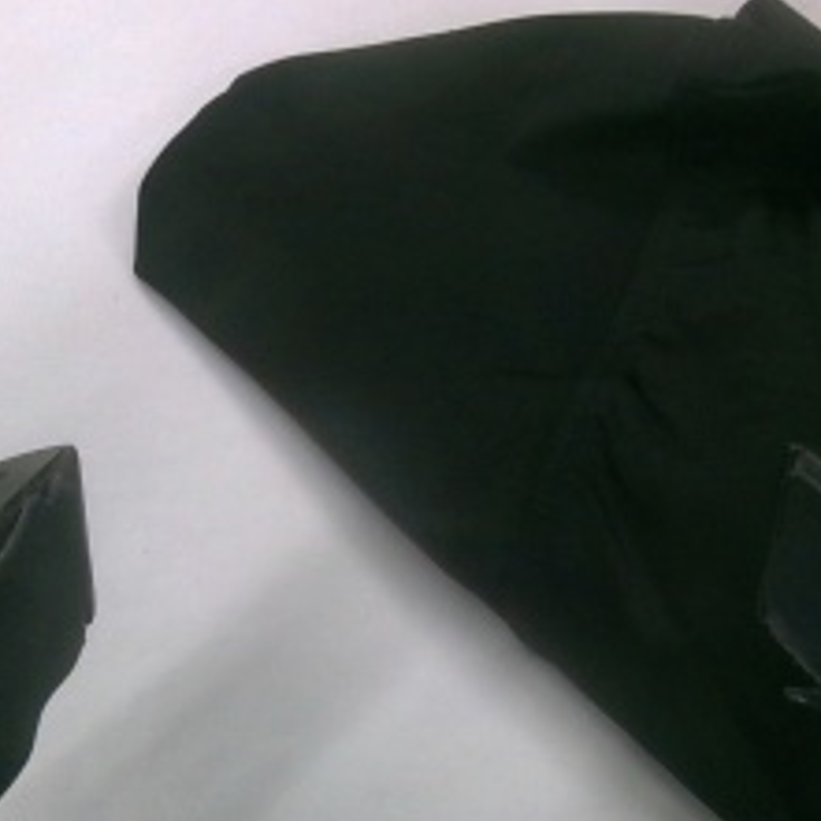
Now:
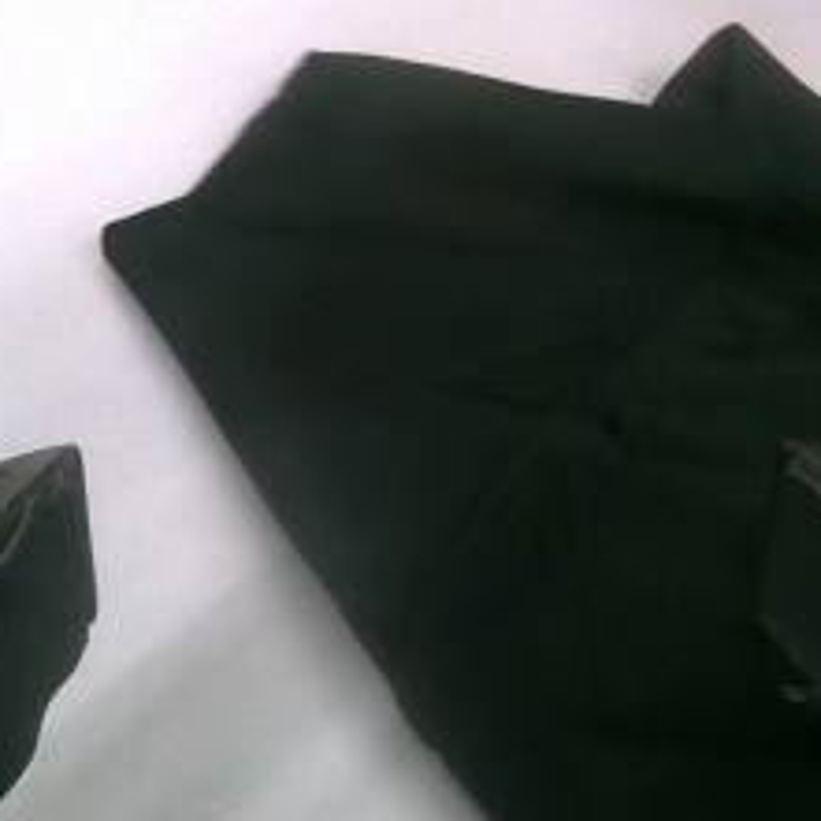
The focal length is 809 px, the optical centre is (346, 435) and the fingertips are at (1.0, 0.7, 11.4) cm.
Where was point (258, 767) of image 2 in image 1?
[354, 697]
